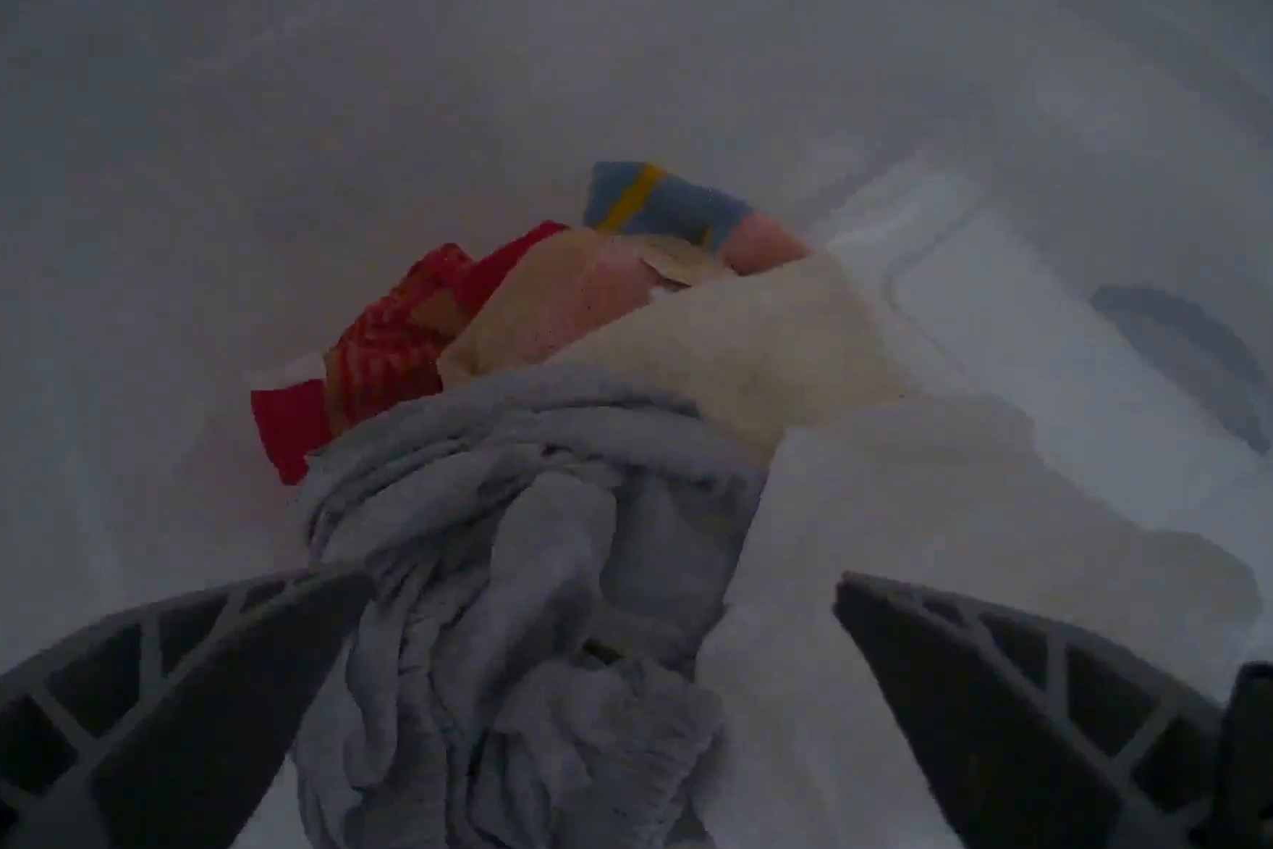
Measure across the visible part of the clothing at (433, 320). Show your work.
Actual span ≈ 17.7 cm
Endpoints: (265, 452), (557, 224)
Span in pixels = √((557 − 265)² + (452 − 224)²) = 370 px
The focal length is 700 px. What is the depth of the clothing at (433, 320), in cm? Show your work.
Distance from the camera = focal length × actual span / span in pixels = 700 × 17.7 / 370 = 33.5 cm
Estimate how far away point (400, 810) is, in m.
0.14
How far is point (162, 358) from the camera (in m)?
0.36
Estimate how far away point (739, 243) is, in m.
0.32
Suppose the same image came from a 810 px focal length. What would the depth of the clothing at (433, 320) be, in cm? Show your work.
Distance from the camera = focal length × actual span / span in pixels = 810 × 17.7 / 370 = 38.7 cm
